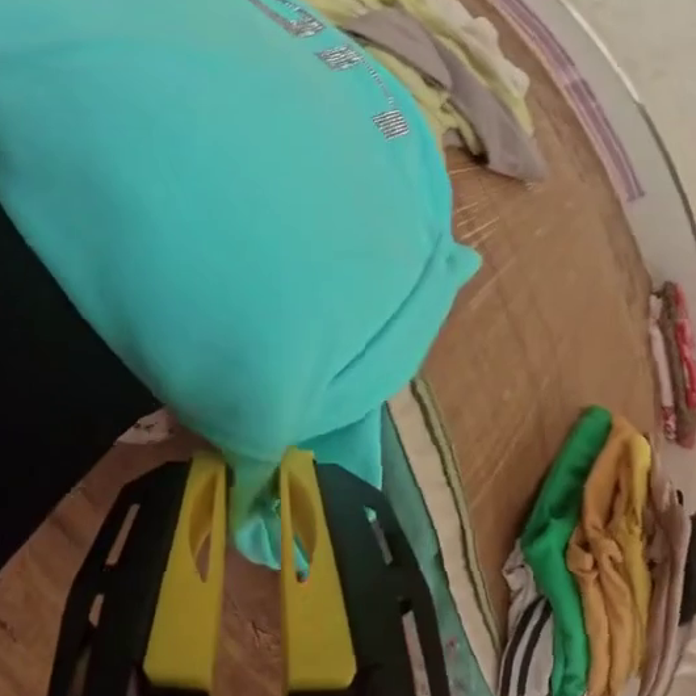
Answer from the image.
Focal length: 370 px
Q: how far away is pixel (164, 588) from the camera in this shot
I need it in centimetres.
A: 5.5 centimetres
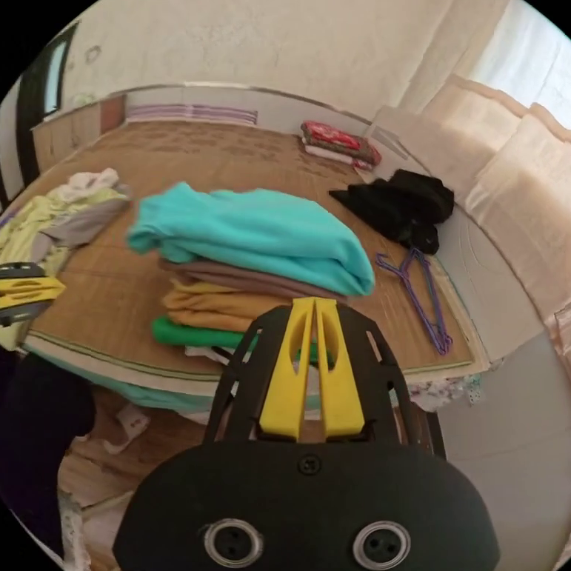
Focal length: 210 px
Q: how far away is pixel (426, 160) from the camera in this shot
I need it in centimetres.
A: 92.3 centimetres
